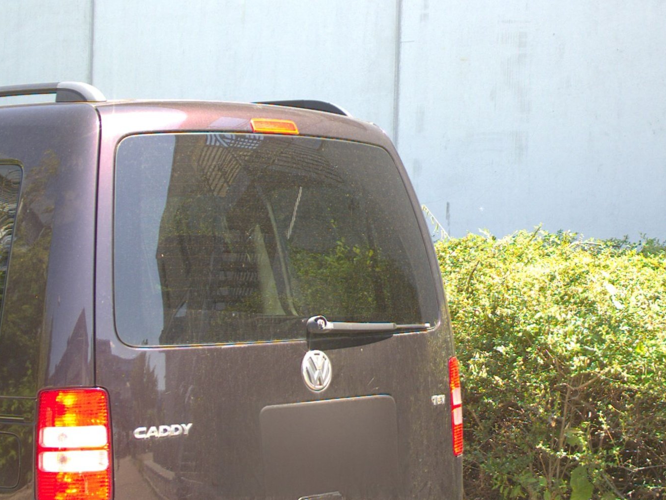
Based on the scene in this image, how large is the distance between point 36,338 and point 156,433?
1.27 feet

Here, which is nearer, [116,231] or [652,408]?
[116,231]

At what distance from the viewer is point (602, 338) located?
5825mm

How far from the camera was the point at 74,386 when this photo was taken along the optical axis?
4221 mm

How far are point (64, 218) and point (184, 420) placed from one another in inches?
23.5

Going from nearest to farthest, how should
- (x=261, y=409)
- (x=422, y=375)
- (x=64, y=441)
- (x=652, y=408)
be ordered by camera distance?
(x=64, y=441) → (x=261, y=409) → (x=422, y=375) → (x=652, y=408)

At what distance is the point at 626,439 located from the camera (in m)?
5.72

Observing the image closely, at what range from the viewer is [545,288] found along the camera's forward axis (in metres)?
6.17

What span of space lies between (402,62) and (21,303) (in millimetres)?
5782

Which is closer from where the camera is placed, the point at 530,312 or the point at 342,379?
the point at 342,379

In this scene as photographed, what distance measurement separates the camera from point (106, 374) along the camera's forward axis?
430 centimetres

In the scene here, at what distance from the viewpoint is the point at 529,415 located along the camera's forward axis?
19.4 feet

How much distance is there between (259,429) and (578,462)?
5.82 ft

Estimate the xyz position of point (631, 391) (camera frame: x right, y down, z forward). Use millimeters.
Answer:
(1018, 479, 5763)

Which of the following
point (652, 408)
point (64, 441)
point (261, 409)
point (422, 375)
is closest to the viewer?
point (64, 441)

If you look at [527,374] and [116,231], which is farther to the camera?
[527,374]

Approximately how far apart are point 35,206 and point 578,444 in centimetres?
231

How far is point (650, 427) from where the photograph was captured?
5671mm

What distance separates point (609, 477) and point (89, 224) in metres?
2.17

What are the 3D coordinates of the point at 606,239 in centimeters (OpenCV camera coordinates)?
(143, -6, 884)

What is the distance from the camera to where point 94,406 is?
428cm

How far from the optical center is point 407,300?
16.5 ft

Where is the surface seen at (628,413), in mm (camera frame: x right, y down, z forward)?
(1010, 557, 5786)
